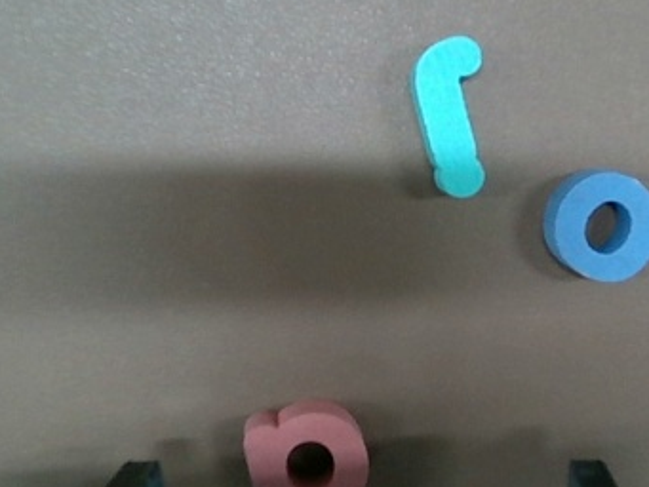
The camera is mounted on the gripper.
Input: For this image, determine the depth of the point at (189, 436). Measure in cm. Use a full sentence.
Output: The photo places the point at (189, 436) at a depth of 17cm.
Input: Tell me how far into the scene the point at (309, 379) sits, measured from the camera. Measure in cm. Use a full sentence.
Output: The estimated depth of the point at (309, 379) from the camera is 17cm.
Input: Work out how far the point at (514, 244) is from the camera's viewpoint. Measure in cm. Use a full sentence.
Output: Seen from the camera, the point at (514, 244) lies at a depth of 16cm.
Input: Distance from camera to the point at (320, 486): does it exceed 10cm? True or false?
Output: True.
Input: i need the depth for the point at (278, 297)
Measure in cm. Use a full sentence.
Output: From the lens, the point at (278, 297) is about 16cm away.
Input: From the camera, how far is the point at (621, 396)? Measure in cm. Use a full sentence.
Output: The point at (621, 396) lies at roughly 17cm from the camera.
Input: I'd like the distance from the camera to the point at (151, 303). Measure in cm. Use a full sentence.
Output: The point at (151, 303) is at a depth of 16cm.
